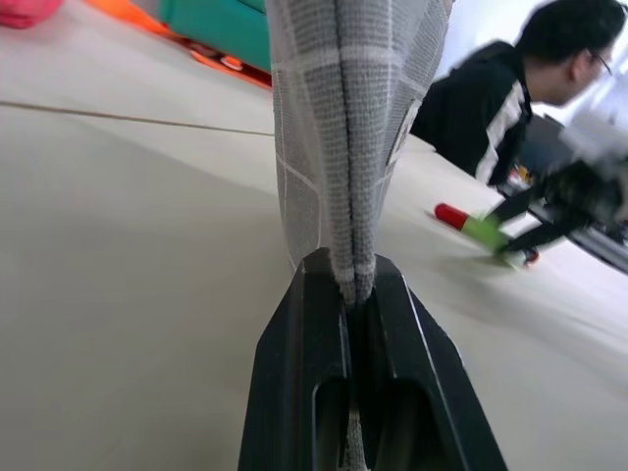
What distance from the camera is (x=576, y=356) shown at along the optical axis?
268mm

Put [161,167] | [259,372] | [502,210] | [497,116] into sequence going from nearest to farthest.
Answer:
[259,372]
[161,167]
[502,210]
[497,116]

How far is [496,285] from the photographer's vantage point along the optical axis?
31.2cm

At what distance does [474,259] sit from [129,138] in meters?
0.285

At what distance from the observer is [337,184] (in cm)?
6.4

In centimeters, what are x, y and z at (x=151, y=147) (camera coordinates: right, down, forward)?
(-9.9, -5.8, 24.3)

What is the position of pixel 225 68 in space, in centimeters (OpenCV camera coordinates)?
(-11.1, -22.6, 50.7)

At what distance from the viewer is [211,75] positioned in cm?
45.9

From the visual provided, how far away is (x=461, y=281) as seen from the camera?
0.286 m

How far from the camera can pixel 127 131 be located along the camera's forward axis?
0.246 m

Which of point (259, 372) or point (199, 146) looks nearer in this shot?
point (259, 372)

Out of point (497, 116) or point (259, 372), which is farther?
point (497, 116)

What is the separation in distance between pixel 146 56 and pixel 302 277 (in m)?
0.424

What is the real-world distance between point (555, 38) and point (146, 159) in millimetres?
1021

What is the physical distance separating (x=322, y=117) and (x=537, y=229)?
33.2 cm

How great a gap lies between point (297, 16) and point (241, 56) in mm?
505

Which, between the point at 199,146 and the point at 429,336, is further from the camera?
the point at 199,146

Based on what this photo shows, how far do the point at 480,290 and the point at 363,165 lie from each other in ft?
0.844

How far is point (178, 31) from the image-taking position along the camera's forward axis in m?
0.499

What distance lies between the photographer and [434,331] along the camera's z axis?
0.064 meters

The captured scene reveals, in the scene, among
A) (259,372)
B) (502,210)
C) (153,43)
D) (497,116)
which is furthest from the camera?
(497,116)

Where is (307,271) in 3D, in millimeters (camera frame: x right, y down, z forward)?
(0, 6, 73)

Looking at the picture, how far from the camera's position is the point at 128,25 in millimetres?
474
